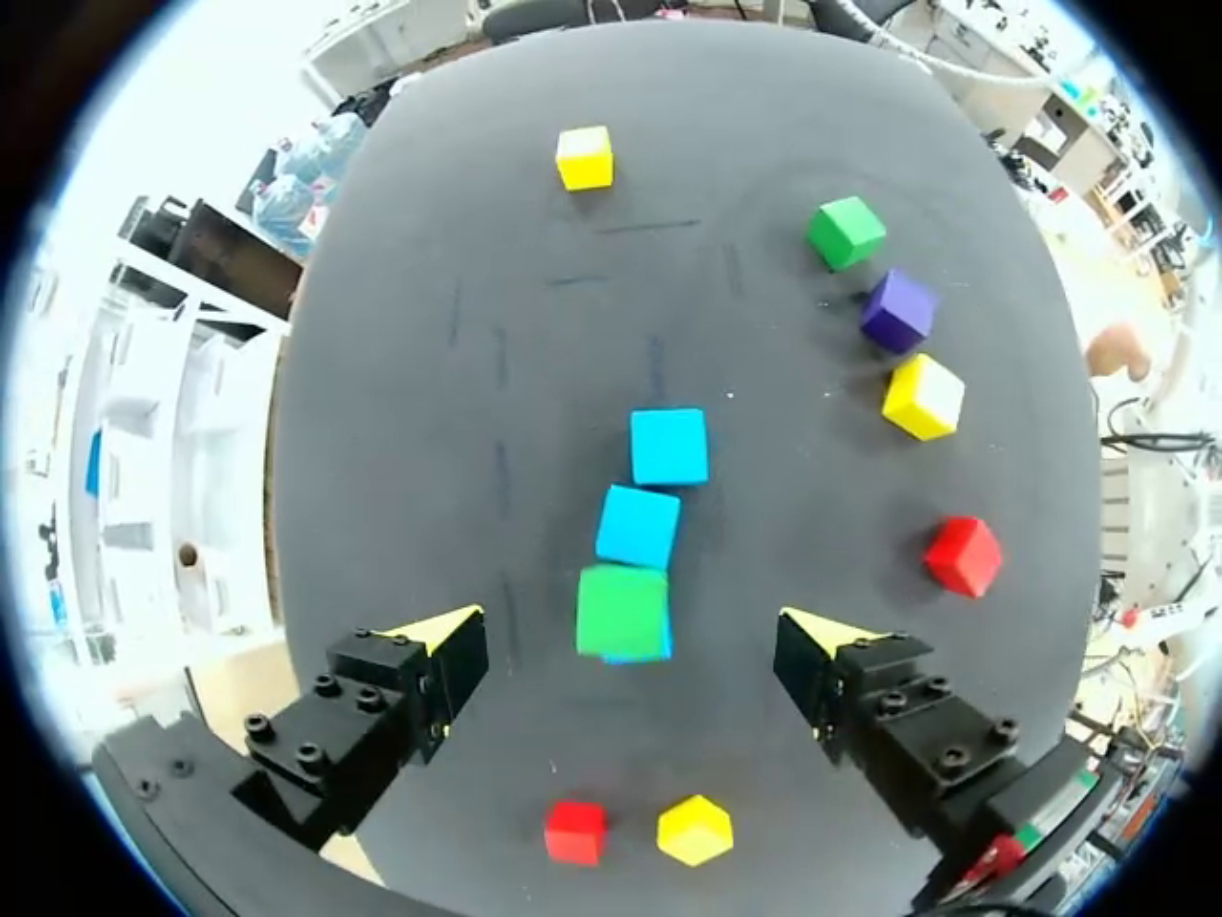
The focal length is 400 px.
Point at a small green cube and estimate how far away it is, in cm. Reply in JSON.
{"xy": [625, 608], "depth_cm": 13.0}
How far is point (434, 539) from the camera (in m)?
0.20
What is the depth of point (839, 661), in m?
0.07
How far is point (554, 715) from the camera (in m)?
0.19
